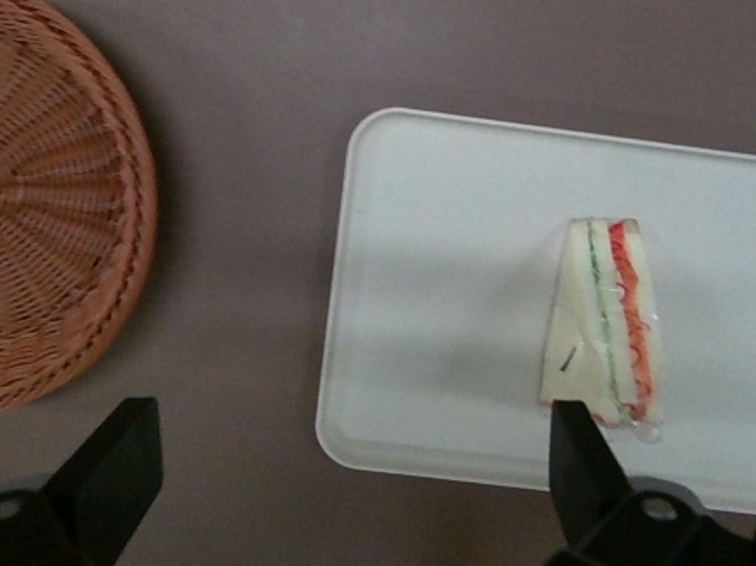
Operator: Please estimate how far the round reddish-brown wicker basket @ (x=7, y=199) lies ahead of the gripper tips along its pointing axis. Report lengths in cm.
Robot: 30.1 cm
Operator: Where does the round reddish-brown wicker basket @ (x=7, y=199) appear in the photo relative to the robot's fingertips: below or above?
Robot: above
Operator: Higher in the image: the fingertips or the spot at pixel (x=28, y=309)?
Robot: the spot at pixel (x=28, y=309)
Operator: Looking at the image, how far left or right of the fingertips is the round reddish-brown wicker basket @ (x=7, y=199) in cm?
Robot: 26.6 cm to the left
